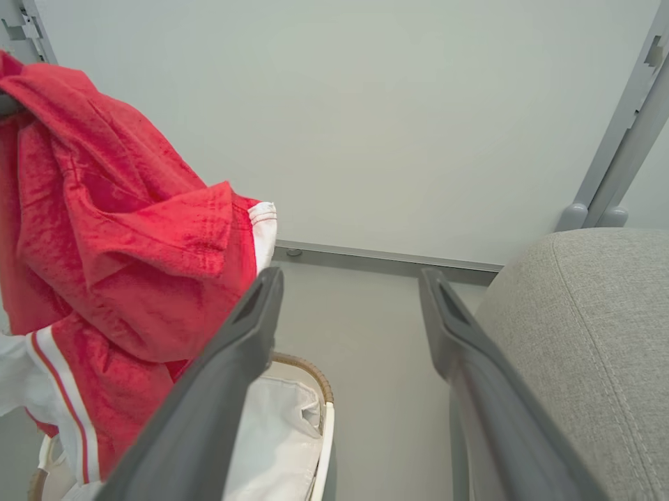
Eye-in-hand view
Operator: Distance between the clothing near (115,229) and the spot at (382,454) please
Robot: about 19 in
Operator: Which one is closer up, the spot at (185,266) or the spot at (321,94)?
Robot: the spot at (185,266)
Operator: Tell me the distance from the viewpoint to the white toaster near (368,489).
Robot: This image doesn't seem to have a white toaster in it.
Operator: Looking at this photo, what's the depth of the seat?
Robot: about 9 in
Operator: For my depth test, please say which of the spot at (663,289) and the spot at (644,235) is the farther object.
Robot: the spot at (644,235)
